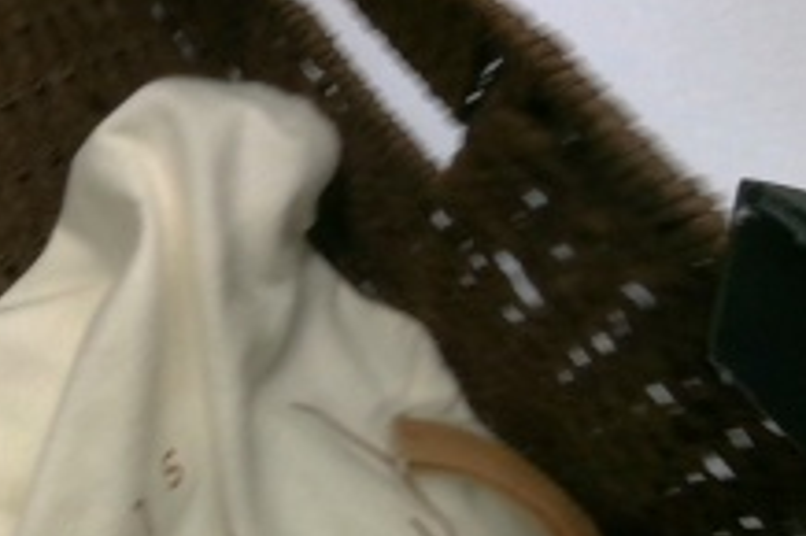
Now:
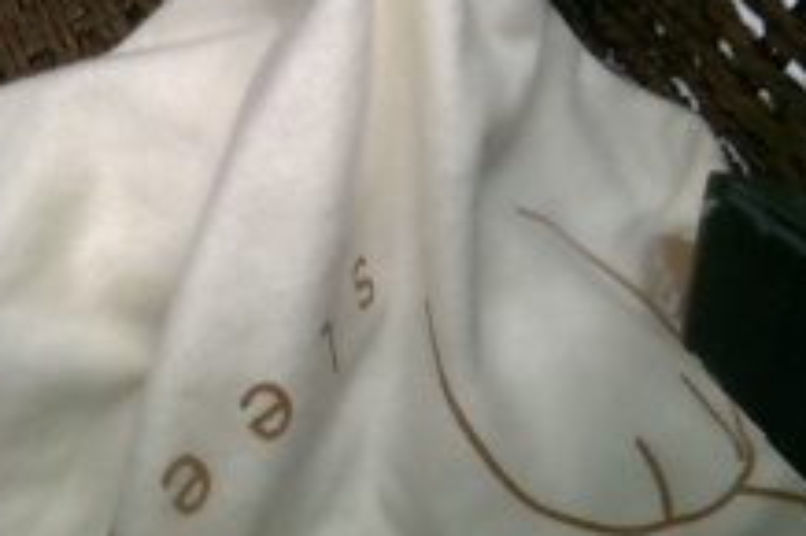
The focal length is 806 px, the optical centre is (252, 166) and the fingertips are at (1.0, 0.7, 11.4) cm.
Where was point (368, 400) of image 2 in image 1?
out of view
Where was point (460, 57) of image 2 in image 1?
[223, 305]
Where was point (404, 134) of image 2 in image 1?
[195, 360]
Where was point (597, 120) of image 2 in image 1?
[351, 332]
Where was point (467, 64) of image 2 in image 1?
[230, 309]
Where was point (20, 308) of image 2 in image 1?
out of view
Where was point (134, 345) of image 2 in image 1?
[6, 531]
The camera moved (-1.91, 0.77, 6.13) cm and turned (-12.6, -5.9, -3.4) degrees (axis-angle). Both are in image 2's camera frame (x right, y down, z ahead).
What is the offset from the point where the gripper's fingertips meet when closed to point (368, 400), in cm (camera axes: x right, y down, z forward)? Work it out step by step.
Match in image 1: out of view, so can't triangulate
Depth by eye ≈ 13.2 cm
Right of the camera = (x − centre x) × depth / focal length = (368 − 252) × 13.2 / 806 = 1.9 cm
Down from the camera = (y − centre y) × depth / focal length = (400 − 166) × 13.2 / 806 = 3.8 cm
Offset = (right, down, depth) − fingertips = (1.9, 3.8, 13.2) − (1.0, 0.7, 11.4) = (0.9, 3.1, 1.8) cm
Between the fingers? no
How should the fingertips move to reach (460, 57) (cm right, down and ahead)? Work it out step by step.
Match in image 1: (223, 305)
Lens distortion: small
With the camera's turn undone = (223, 305) rotated by (12.6, 5.9, 3.4) degrees = (303, 127)
Disparity in x = 303 − 460 = -157 px
Pixels from centre = 303 − 252 = 51 px
Depth = (focal length × move right − pixels from centre × move ahead) / disparity = (806 × (-1.91) − 51 × 6.13) / (-157) = (-1539.46 − 312.63) / (-157) = -1852.09 / (-157) = 11.8 cm
Right of the camera = (x − centre x) × depth / focal length = (460 − 252) × 11.8 / 806 = 3.0 cm
Down from the camera = (y − centre y) × depth / focal length = (57 − 166) × 11.8 / 806 = -1.6 cm
Offset = (right, down, depth) − fingertips = (3.0, -1.6, 11.8) − (1.0, 0.7, 11.4) = (2.0, -2.3, 0.4) cm
Between the fingers? no
